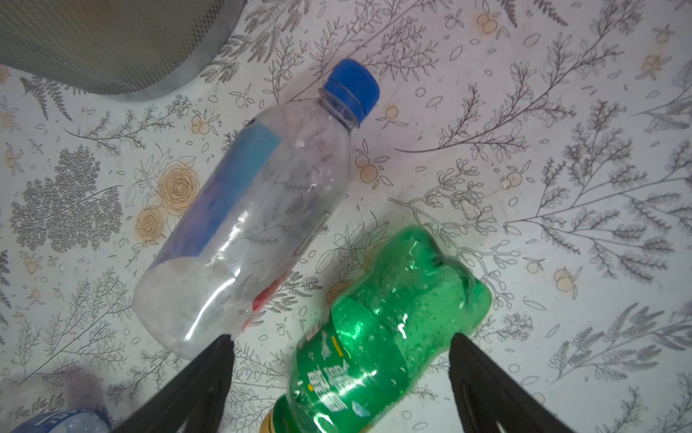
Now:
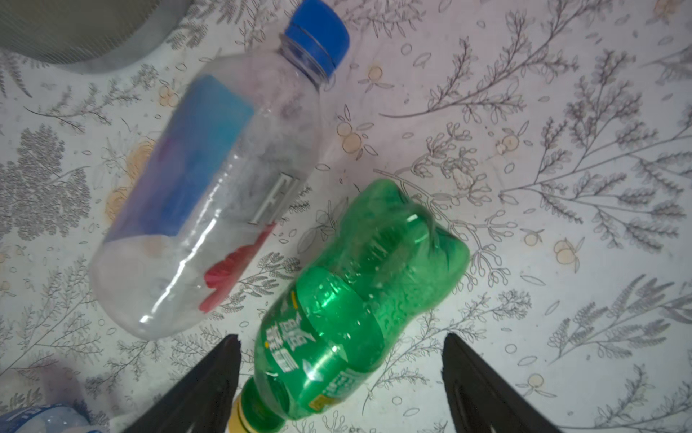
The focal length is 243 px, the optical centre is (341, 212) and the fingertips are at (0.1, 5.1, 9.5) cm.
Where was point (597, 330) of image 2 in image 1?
[594, 353]
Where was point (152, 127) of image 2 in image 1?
[183, 152]
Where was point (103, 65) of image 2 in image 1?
[141, 95]
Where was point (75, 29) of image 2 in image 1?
[122, 68]
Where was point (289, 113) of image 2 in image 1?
[326, 157]
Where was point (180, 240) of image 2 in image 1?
[223, 266]
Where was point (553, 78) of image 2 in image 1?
[553, 123]
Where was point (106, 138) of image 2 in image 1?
[140, 160]
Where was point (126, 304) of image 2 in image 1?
[169, 323]
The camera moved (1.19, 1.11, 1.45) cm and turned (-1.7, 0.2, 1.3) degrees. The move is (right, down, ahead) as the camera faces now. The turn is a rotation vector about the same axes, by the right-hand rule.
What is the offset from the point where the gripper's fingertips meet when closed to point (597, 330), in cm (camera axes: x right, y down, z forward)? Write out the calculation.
Match in image 1: (594, 353)
Lens distortion: small
Corrected for the turn = (594, 353) rotated by (1.7, -0.2, -1.3) degrees = (591, 337)
Disparity in y = 337 − 330 = 7 px, too small to triangulate
Estimated depth ≈ 14.3 cm
Right of the camera ≈ 15.1 cm
Down from the camera ≈ 6.5 cm
From the fingertips = (right, down, depth) − fingertips = (15.1, 6.5, 14.3) − (0.1, 5.1, 9.5) = (15.0, 1.4, 4.8) cm
Would the fingertips close on that exact spot? no
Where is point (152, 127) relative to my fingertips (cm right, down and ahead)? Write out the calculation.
Match in image 1: (183, 152)
Lens distortion: small
Corrected for the turn = (183, 152) rotated by (1.7, -0.2, -1.3) degrees = (179, 148)
Disparity in x = 179 − 152 = 27 px
Pixels from centre = 179 − 341 = -162 px
Depth = (focal length × move right − pixels from centre × move ahead) ÷ disparity = (243 × 1.19 − (-162) × 1.45) ÷ 27 = (289.17 − (-234.9)) ÷ 27 = 524.07 ÷ 27 = 19.4 cm
Right of the camera ≈ -15.2 cm
Down from the camera ≈ -6.3 cm
From the fingertips = (right, down, depth) − fingertips = (-15.2, -6.3, 19.4) − (0.1, 5.1, 9.5) = (-15.3, -11.4, 9.9) cm
Would the fingertips close on that exact spot? no
